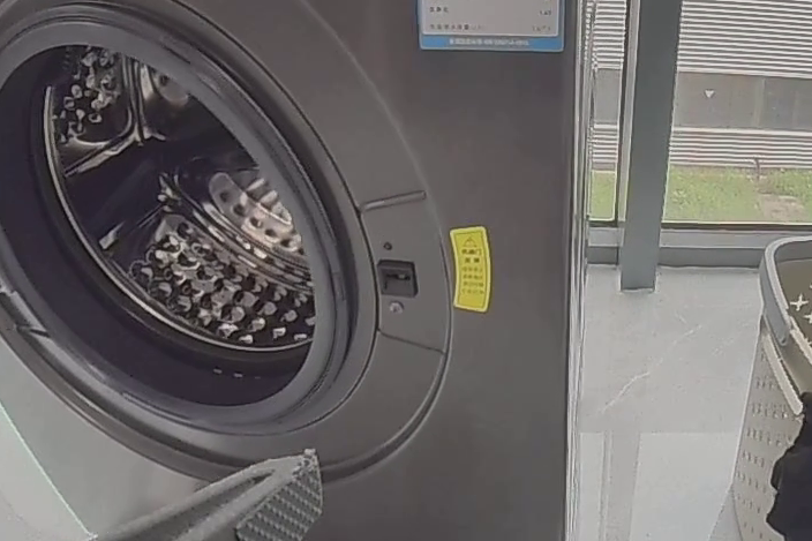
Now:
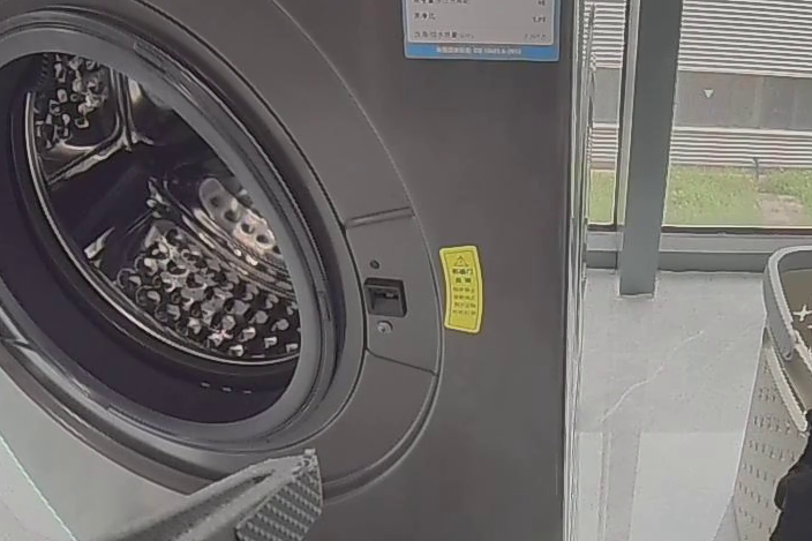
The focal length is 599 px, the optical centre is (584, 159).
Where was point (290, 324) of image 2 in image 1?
[299, 314]
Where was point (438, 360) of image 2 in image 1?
[447, 340]
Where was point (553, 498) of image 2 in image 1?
[556, 476]
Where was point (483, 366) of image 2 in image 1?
[490, 347]
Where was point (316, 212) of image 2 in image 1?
[332, 195]
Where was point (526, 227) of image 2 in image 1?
[532, 212]
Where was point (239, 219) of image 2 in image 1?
[248, 214]
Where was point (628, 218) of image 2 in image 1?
[628, 215]
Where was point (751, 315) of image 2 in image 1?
[749, 308]
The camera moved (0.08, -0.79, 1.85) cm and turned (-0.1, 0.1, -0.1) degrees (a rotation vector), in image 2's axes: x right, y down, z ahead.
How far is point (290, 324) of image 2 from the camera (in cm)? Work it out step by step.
In image 1: (299, 314)
Lens distortion: too large to triangulate
Depth ≈ 52.0 cm
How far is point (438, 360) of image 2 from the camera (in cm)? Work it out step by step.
In image 1: (447, 340)
Lens distortion: too large to triangulate
Depth ≈ 32.5 cm
